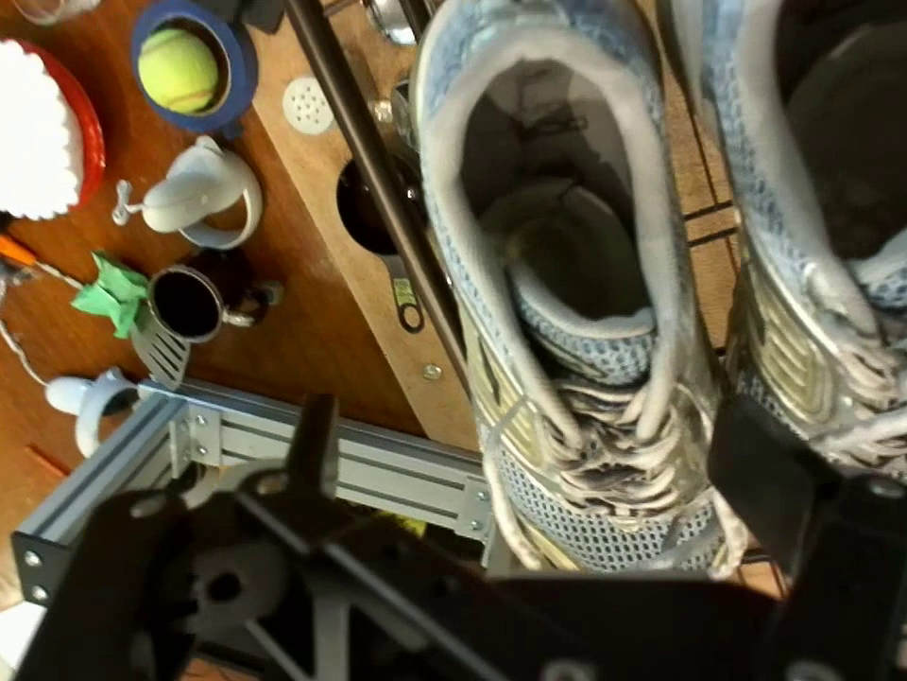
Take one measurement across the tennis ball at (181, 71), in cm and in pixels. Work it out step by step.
True span ≈ 6.3 cm
Edge pixels: (139, 57), (216, 83)
Span in pixels = √((216 − 139)² + (83 − 57)²) = 81 px
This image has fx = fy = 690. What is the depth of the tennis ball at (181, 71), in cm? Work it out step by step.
Depth = focal length × true span ÷ span in pixels = 690 × 6.3 ÷ 81 = 53.7 cm
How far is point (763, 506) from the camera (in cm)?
13.7
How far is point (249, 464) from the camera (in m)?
0.771
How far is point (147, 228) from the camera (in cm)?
68.9
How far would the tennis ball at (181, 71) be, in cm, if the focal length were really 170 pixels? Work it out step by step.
Depth = focal length × true span ÷ span in pixels = 170 × 6.3 ÷ 81 = 13.2 cm
